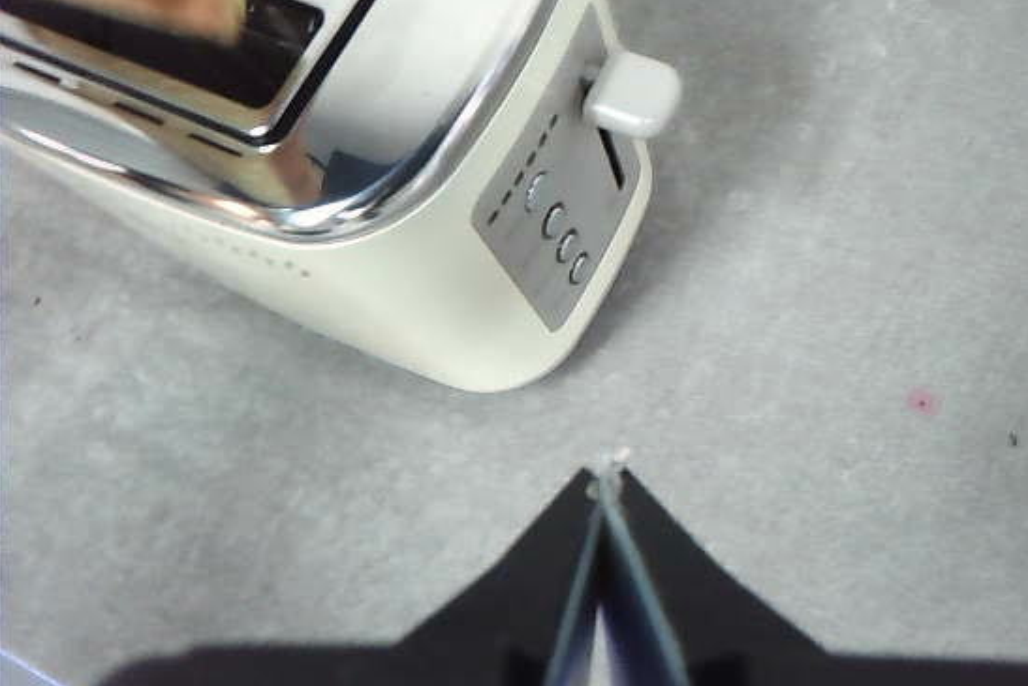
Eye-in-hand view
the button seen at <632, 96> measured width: 3 cm
